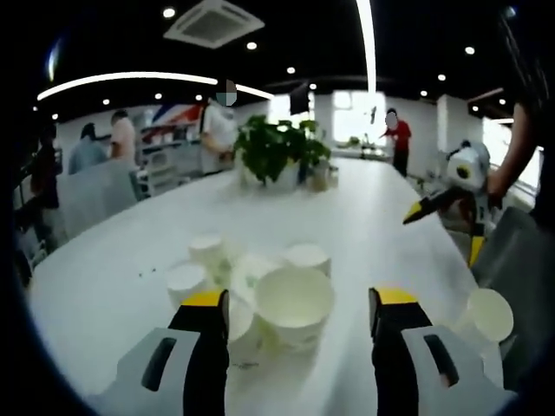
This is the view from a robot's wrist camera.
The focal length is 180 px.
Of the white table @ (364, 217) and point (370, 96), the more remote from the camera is point (370, 96).
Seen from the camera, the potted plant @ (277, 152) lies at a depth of 630 millimetres.
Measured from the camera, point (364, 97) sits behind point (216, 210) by 3477 millimetres.
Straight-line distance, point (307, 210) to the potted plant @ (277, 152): 241 millimetres.
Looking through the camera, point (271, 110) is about 4799 millimetres away.
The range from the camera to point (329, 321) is 208 millimetres.
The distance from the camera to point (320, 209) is 561 millimetres.
